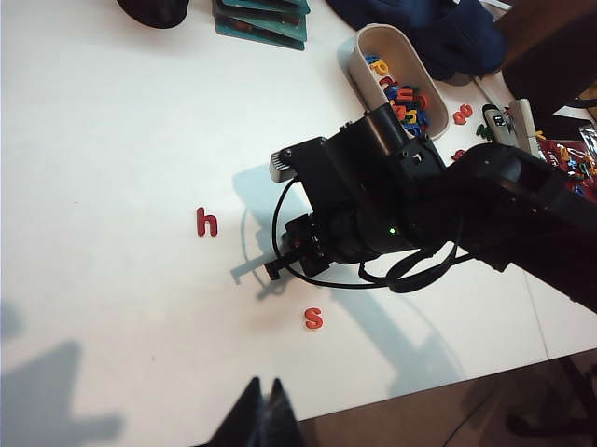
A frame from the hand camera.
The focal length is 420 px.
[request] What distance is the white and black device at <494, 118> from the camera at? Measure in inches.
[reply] 29.7 inches
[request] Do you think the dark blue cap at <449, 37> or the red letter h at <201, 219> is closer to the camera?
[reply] The red letter h
